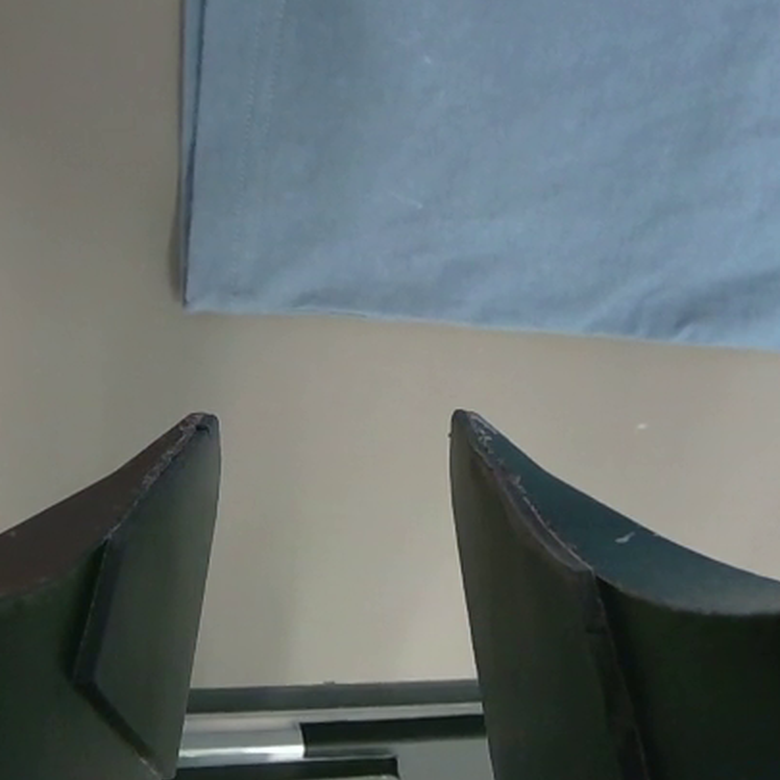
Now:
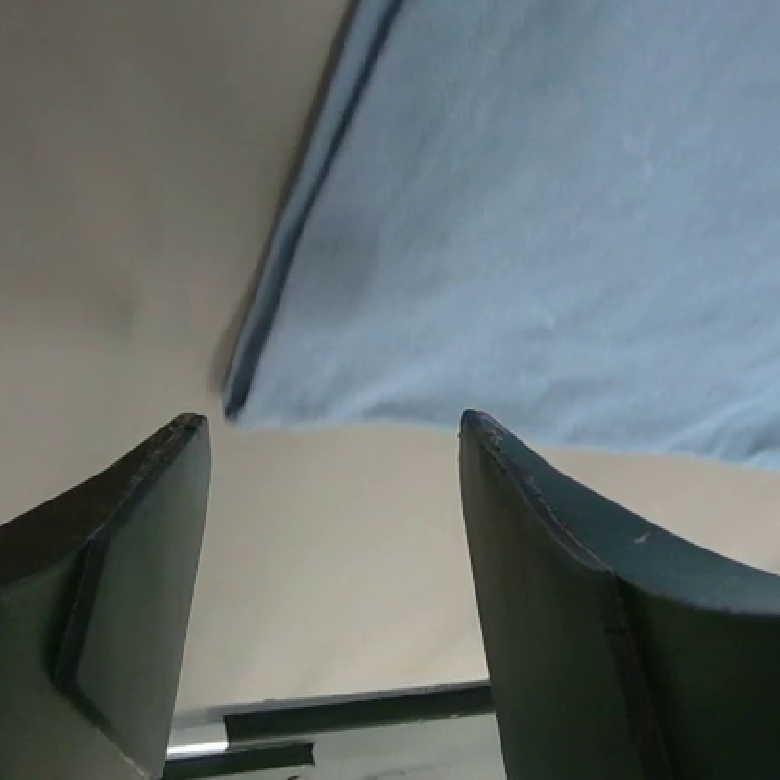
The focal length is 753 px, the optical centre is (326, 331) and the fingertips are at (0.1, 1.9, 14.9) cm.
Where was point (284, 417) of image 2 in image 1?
[221, 297]
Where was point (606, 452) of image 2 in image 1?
[523, 331]
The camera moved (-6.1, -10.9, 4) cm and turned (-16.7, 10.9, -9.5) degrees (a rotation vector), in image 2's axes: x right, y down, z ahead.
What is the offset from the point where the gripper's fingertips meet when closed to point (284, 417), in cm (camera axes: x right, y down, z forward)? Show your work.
Match in image 1: (221, 297)
Lens distortion: small
Corrected for the turn = (221, 297) rotated by (16.7, -10.9, 9.5) degrees = (85, 28)
Shift in y = 28 - 417 = -389 px
Pixels from centre = 28 - 331 = -303 px
Depth = (focal length × move down - pixels from centre × move ahead) / shift = (753 × (-10.9) - (-303) × 4) / (-389) = (-8207.7 - (-1212)) / (-389) = -6995.7 / (-389) = 18.0 cm
Right of the camera = (x - centre x) × depth / focal length = (284 - 326) × 18.0 / 753 = -1.0 cm
Down from the camera = (y - centre y) × depth / focal length = (417 - 331) × 18.0 / 753 = 2.1 cm
From the fingertips = (right, down, depth) - fingertips = (-1.0, 2.1, 18.0) - (0.1, 1.9, 14.9) = (-1.1, 0.2, 3.1) cm
Between the fingers? no
